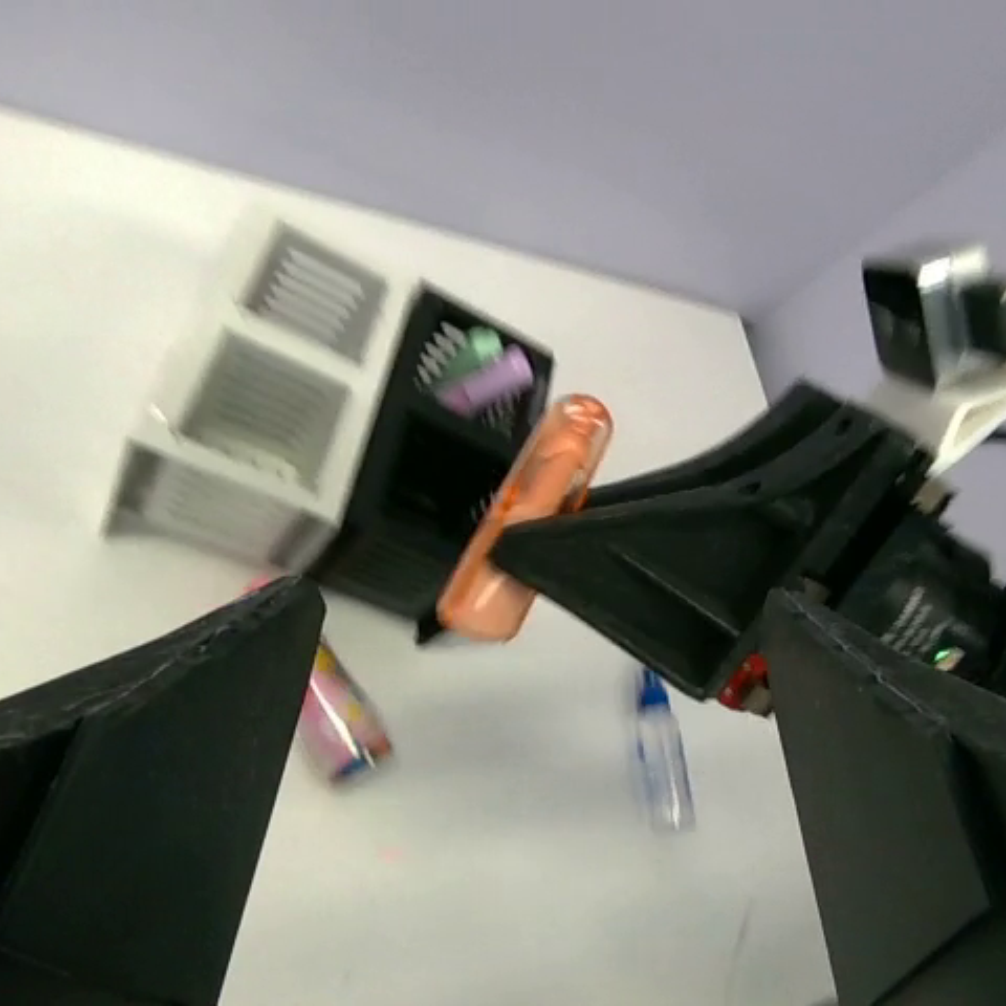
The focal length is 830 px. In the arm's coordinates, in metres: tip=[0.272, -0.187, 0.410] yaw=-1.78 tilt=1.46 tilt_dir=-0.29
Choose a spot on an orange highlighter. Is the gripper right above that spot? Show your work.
Orange highlighter: pixel (483, 606)
Spot straight below the gripper: (123, 863)
Offset right in the picture ≈ 0.040 m
Offset up in the picture ≈ 0.046 m
Picture right, in the arm's axes = (cos(yaw), sin(yaw)) = (cos(-1.78), sin(-1.78)) = (-0.208, -0.978)
Picture up, in the arm's axes = (-sin(yaw), cos(yaw)) = (0.978, -0.208)
Move = offset right × picture right + offset up × picture up = 0.040 × (-0.208, -0.978) + 0.046 × (0.978, -0.208) = (0.037, -0.049) m
Target = tip + move = (0.272, -0.187) + (0.037, -0.049) = (0.309, -0.236) m
Length of the move = √(0.037² + (-0.049)²) = 0.061 m
Lined up (within 0.02 m)? 0.061 ≥ 0.02, so no
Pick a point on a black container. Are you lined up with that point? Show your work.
Black container: pixel (436, 462)
Spot straight below the gripper: (123, 863)
Offset right in the picture ≈ 0.105 m
Offset up in the picture ≈ 0.238 m
Picture right, in the arm's axes = (cos(yaw), sin(yaw)) = (cos(-1.78), sin(-1.78)) = (-0.208, -0.978)
Picture up, in the arm's axes = (-sin(yaw), cos(yaw)) = (0.978, -0.208)
Move = offset right × picture right + offset up × picture up = 0.105 × (-0.208, -0.978) + 0.238 × (0.978, -0.208) = (0.211, -0.152) m
Target = tip + move = (0.272, -0.187) + (0.211, -0.152) = (0.483, -0.339) m
Length of the move = √(0.211² + (-0.152)²) = 0.260 m
Lined up (within 0.02 m)? 0.260 ≥ 0.02, so no
